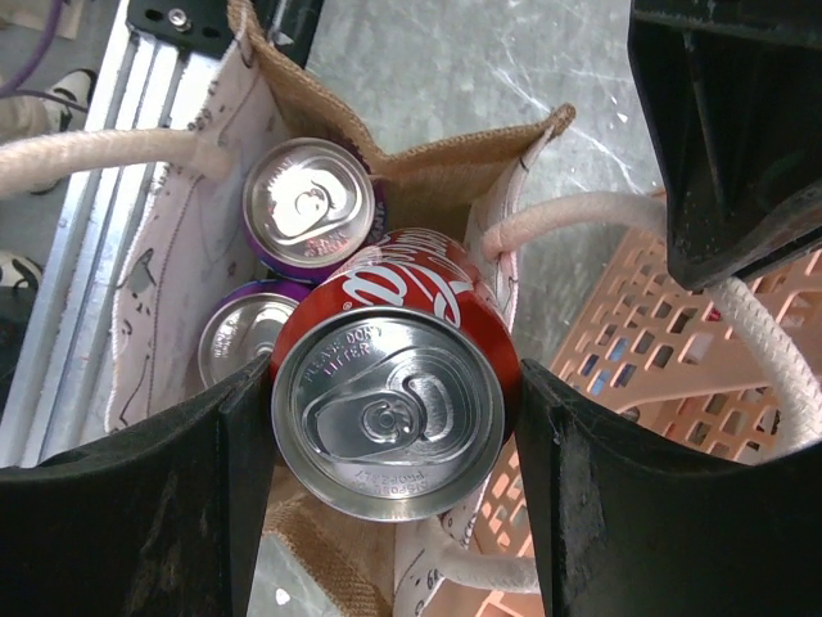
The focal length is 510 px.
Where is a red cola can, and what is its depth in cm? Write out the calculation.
Location: (394, 365)
Edges: (285, 460), (500, 316)
Size in pixels = √((500 − 285)² + (460 − 316)²) = 259 px
True size ≈ 6.1 cm
Depth = focal length × true size ÷ size in pixels = 510 × 6.1 ÷ 259 = 12.0 cm
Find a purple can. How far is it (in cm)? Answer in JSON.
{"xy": [244, 327], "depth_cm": 20.8}
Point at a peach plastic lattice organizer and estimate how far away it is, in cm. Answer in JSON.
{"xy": [649, 350], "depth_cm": 24.1}
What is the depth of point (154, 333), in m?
0.190
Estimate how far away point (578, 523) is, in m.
0.090
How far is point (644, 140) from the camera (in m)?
0.340
